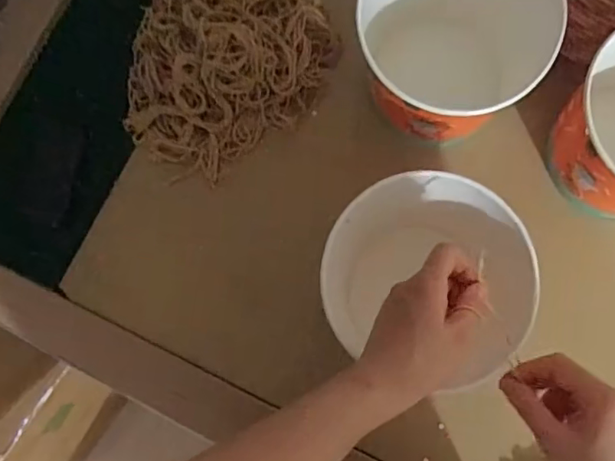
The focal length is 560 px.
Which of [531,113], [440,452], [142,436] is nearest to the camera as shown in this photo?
[440,452]

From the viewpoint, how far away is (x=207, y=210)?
566 millimetres

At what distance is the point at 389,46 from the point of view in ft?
1.881

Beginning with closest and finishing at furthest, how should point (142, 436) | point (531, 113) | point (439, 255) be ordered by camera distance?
point (439, 255) → point (531, 113) → point (142, 436)

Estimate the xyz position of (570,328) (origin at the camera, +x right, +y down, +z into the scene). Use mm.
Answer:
(270, 100, 549)

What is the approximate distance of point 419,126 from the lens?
1.683 feet

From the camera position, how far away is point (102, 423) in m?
1.177

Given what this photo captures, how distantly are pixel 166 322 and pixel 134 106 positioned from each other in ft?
0.707

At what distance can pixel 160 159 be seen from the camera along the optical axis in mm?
569

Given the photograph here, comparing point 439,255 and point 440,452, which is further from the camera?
point 440,452

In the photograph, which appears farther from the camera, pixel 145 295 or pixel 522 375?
pixel 145 295

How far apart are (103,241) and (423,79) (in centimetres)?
36.5

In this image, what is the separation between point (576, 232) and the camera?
22.17 inches

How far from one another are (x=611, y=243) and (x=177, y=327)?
0.449 m

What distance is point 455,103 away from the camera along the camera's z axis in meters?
0.593

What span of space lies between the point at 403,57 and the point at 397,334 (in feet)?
1.080

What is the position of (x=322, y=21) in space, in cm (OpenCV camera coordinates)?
(1.6, -20.3, 56.3)

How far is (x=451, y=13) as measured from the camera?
55.4 centimetres

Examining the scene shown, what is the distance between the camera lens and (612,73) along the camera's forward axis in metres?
0.537

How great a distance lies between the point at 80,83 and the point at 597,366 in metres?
0.600

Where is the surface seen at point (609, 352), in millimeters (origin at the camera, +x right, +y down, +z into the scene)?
(305, 123, 538)

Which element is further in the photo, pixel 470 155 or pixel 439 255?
pixel 470 155

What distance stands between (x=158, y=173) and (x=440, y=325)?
33.9 cm
